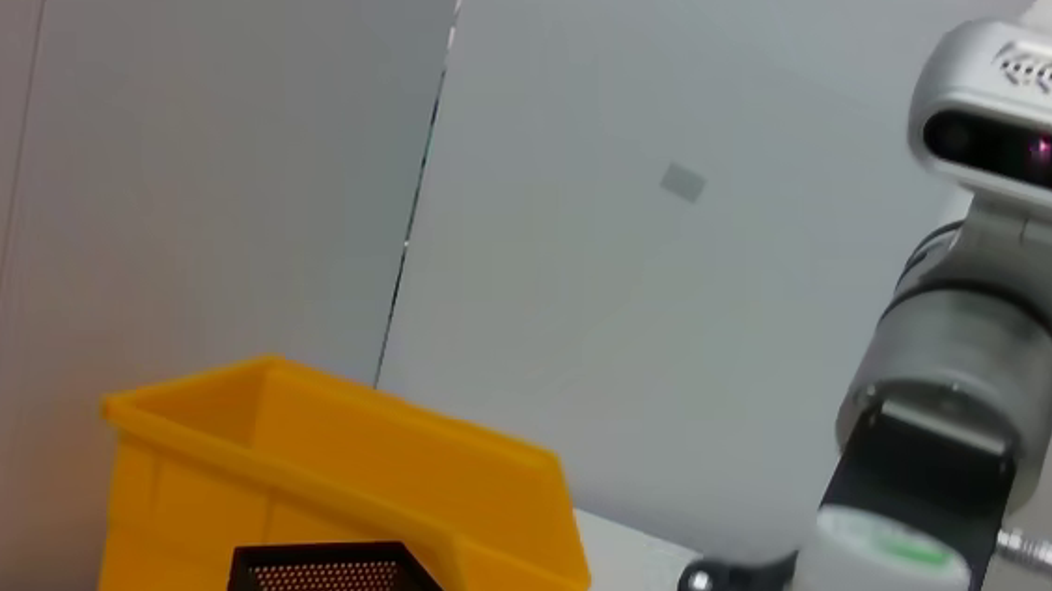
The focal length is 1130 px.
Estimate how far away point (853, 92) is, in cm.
80.4
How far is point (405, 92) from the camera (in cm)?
81.6
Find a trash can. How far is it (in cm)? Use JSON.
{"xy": [359, 504], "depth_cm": 48.2}
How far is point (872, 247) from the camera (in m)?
0.816
